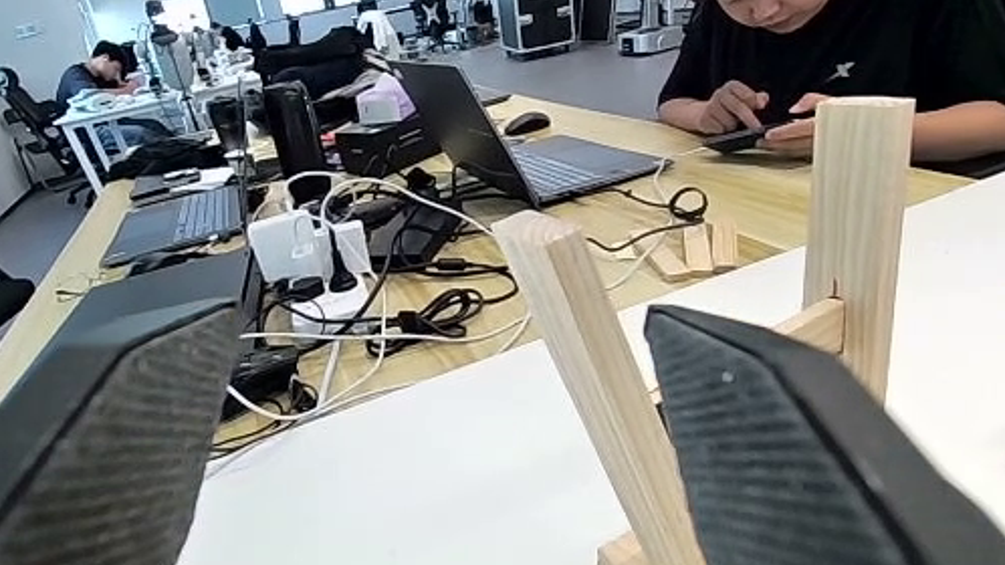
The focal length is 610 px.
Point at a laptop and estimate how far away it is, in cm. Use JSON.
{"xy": [190, 220], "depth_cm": 114.3}
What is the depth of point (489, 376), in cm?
53.3
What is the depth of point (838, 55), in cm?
90.6
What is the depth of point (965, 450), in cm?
37.7
